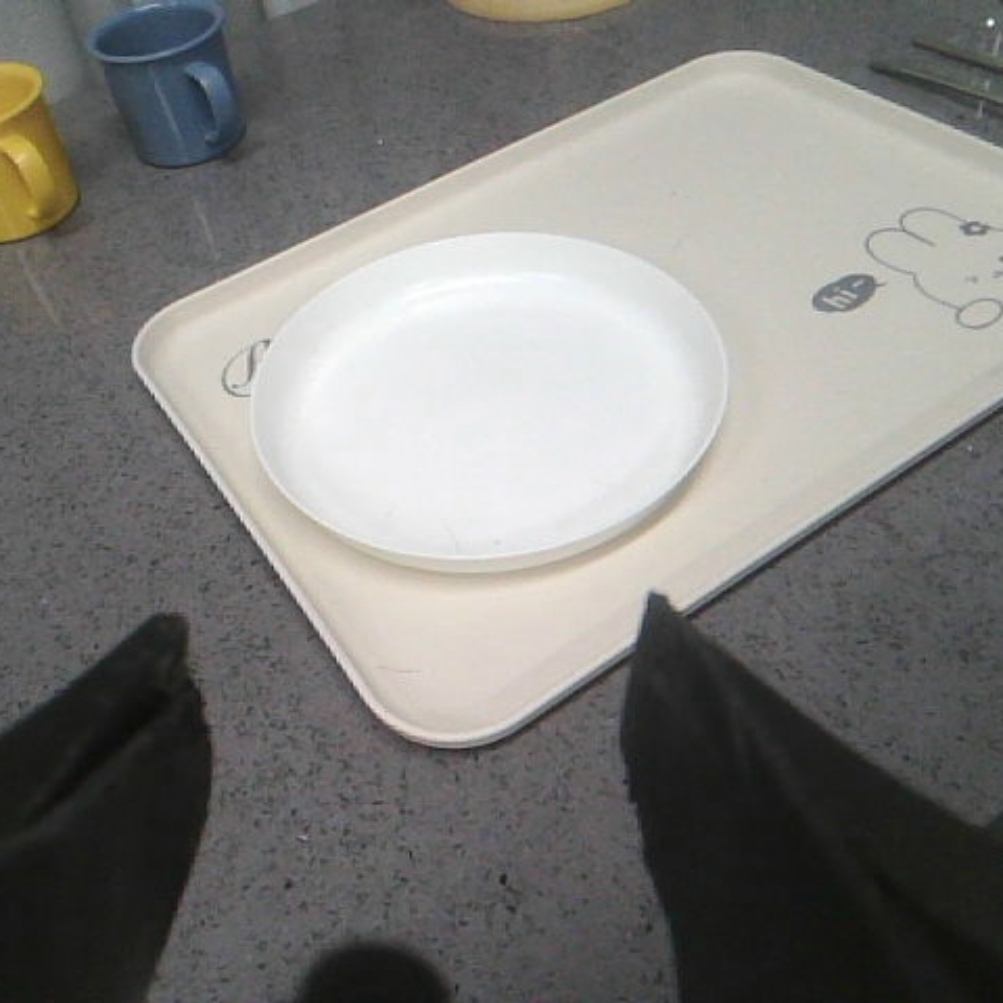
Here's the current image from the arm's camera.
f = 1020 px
Prompt: Am I right that the white plate is wider than 28 cm? (yes/no)
Response: no

Prompt: Give me the range from the camera to the white plate.
Response: 41.0 cm

